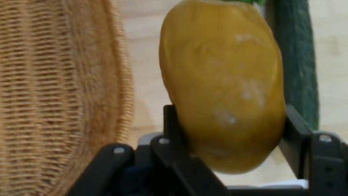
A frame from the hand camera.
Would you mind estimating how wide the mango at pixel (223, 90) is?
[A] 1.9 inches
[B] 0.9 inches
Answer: [A] 1.9 inches
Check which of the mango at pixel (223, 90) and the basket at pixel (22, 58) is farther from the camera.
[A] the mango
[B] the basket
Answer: [B] the basket
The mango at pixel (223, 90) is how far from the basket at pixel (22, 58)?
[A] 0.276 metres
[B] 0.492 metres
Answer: [A] 0.276 metres
